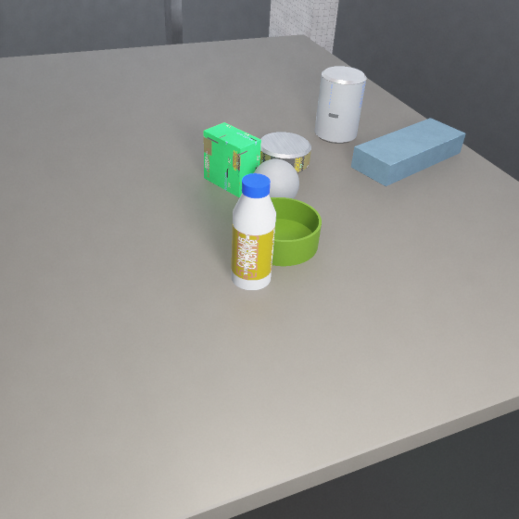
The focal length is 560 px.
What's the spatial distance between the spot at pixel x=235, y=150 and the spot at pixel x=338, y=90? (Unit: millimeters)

~241 mm

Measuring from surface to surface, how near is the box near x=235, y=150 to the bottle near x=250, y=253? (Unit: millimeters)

~153 mm

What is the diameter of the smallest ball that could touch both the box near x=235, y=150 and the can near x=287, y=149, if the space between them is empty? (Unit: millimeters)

~43 mm

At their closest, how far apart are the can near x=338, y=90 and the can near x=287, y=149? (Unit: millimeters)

~67 mm

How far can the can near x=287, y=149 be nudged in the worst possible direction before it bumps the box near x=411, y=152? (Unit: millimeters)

~66 mm

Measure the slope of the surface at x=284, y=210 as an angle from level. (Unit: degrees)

~90°

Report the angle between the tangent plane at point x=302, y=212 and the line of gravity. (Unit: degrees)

~0°

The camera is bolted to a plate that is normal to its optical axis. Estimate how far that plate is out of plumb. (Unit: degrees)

~38°

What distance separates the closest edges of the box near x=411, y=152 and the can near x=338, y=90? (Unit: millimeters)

~60 mm

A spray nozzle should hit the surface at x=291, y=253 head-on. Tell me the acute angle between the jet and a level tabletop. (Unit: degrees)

~0°

